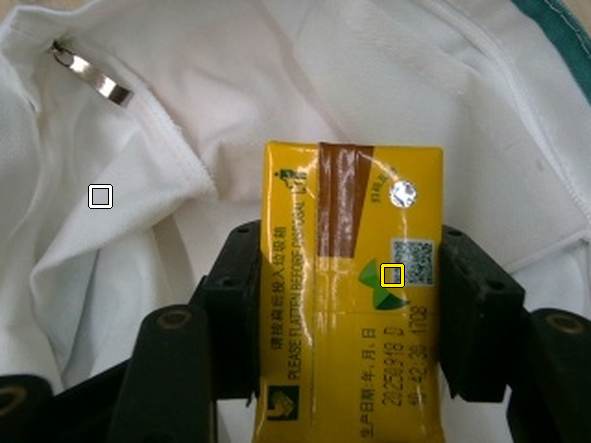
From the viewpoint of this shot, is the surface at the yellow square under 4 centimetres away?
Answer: no
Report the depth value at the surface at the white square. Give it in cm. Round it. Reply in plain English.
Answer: That's 16 centimetres.
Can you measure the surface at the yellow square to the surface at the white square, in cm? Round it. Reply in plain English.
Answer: Estimated: 13 centimetres.
